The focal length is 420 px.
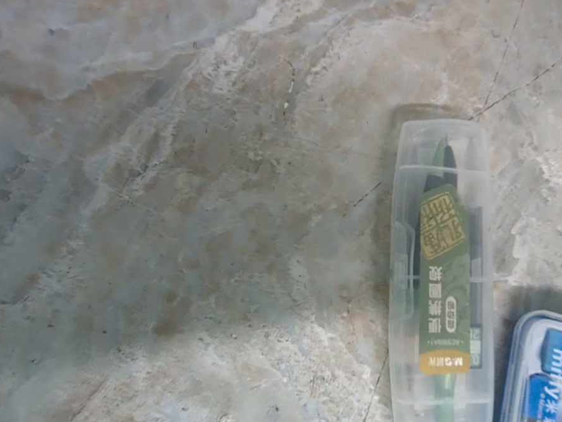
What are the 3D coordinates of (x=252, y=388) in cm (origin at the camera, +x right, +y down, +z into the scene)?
(-0.9, 6.6, 17.8)

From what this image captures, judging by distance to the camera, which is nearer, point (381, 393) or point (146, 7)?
point (381, 393)

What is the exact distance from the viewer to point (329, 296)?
18.3 centimetres

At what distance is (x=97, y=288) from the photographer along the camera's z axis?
0.611 feet

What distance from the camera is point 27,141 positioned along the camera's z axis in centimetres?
19.5

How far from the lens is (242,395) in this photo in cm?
17.8

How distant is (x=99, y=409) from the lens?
180mm

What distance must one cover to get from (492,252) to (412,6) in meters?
0.121

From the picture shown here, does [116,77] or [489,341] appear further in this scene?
[116,77]

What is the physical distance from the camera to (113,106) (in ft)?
0.645

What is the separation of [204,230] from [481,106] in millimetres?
140

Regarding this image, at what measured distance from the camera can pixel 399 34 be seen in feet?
0.655

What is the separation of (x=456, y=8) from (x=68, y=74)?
0.580ft

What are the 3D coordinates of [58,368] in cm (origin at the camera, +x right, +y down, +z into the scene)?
(-7.7, 5.4, 18.2)

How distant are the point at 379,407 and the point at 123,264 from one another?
11.6 centimetres

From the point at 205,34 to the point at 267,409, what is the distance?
0.495 ft

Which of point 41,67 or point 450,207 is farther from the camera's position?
point 41,67

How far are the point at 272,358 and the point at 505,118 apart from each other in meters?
0.152

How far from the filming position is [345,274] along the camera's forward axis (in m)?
0.184

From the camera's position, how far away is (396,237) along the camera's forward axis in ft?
0.604

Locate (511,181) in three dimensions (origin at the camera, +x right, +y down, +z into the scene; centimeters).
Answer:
(11.3, -1.3, 18.8)
